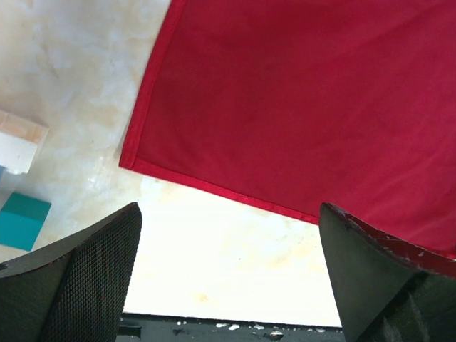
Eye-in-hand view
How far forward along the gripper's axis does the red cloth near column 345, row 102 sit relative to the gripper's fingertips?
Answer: 5.0in.
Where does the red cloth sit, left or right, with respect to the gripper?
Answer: Right.
